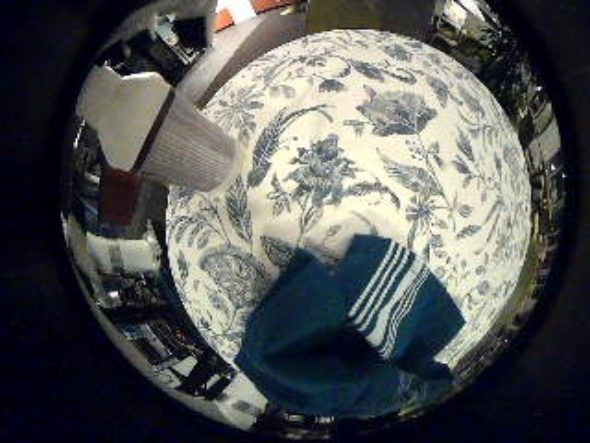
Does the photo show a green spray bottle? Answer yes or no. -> no
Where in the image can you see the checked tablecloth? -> I can't spot any checked tablecloth.
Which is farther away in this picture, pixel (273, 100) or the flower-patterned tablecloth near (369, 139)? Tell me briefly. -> I'd go with pixel (273, 100).
